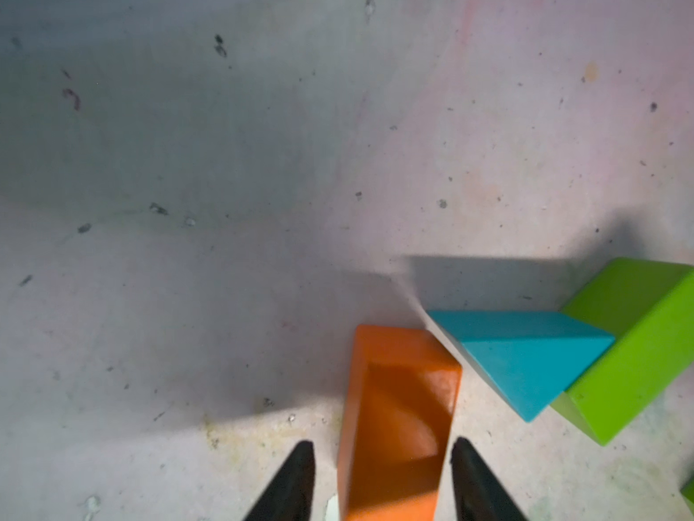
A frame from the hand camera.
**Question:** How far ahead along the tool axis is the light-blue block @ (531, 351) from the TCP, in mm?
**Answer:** 9 millimetres

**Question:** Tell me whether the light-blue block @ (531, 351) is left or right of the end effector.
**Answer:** right

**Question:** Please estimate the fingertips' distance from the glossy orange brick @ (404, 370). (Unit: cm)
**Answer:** 2.9 centimetres

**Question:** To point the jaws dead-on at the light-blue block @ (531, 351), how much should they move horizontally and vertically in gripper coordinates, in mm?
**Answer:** 45 millimetres to the right; 25 millimetres up

